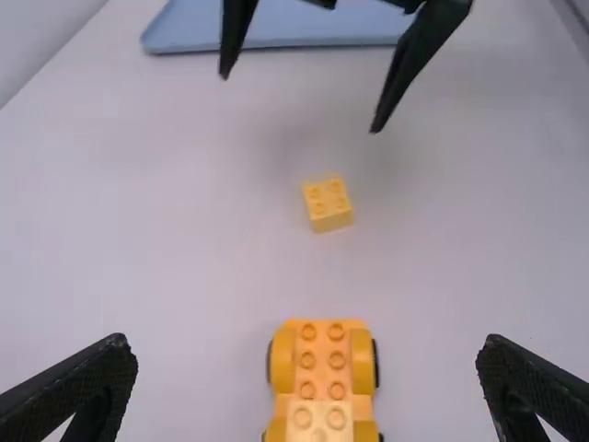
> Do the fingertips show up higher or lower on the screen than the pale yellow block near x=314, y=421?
higher
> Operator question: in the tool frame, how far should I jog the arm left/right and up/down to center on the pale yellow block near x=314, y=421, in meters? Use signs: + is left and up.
[-0.005, -0.083]
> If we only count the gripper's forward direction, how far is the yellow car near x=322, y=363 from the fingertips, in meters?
0.073
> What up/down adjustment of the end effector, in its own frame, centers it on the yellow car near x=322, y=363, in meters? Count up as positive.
-0.082
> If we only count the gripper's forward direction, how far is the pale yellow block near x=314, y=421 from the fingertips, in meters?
0.039
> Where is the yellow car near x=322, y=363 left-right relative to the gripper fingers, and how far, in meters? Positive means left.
-0.011
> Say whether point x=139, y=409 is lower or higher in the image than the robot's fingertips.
lower
